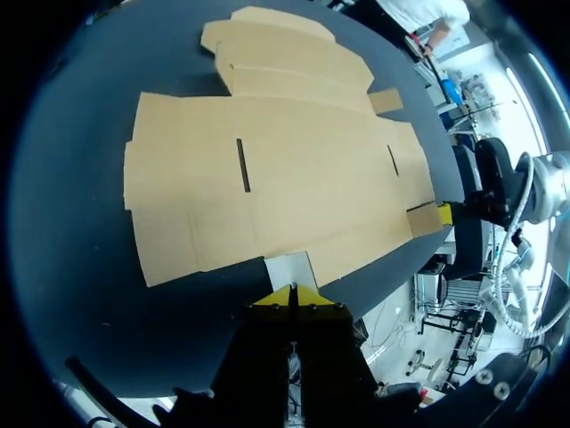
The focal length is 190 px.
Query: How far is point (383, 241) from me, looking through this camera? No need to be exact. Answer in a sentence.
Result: The range from the camera to point (383, 241) is 7 inches.
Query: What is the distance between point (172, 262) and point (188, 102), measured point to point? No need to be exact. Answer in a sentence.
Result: The actual distance between point (172, 262) and point (188, 102) is close to 5 inches.
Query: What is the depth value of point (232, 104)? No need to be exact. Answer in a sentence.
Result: The camera is separated from point (232, 104) by 5 inches.
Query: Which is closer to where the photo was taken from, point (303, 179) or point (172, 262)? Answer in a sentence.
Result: Between point (303, 179) and point (172, 262), the lens is nearest to point (172, 262).
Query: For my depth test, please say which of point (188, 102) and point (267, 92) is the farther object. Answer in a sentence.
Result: Given point (188, 102) and point (267, 92), the farther one from the lens is point (267, 92).
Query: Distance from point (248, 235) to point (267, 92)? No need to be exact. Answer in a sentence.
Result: The Euclidean distance from point (267, 92) to point (248, 235) measures 5 inches.
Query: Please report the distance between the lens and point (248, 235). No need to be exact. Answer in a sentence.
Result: The camera is separated from point (248, 235) by 5 inches.
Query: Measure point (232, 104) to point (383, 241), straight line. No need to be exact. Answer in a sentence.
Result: Point (383, 241) lies at a distance from point (232, 104) of about 8 inches.
